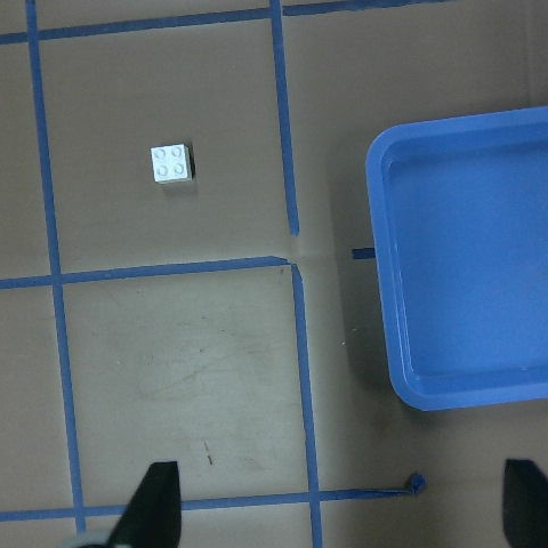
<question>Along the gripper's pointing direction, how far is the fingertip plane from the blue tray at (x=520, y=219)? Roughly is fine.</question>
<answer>37 cm</answer>
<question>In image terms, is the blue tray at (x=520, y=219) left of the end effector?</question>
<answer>no</answer>
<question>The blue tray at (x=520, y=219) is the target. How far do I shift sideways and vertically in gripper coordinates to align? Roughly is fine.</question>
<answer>20 cm to the right, 7 cm up</answer>
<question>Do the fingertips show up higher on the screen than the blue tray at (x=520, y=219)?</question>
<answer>no</answer>
